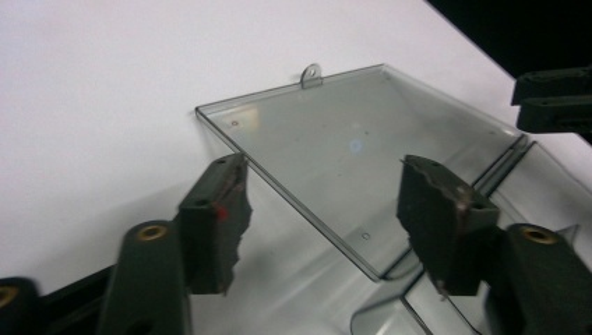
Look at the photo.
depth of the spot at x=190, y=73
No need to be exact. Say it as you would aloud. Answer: One hundred eighty-one millimetres
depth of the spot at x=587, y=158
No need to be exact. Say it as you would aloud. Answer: Three hundred thirty-seven millimetres
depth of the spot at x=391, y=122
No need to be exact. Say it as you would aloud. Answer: Two hundred thirty-one millimetres
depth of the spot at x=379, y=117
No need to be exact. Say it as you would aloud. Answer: Two hundred twenty-seven millimetres
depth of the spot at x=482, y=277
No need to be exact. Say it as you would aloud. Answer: Seventy-three millimetres
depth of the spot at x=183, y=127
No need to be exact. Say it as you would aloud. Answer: One hundred fifty-six millimetres
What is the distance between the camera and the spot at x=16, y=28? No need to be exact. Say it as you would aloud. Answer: One hundred fifty-two millimetres
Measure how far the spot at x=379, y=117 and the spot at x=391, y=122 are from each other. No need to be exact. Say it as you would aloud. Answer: Twelve millimetres
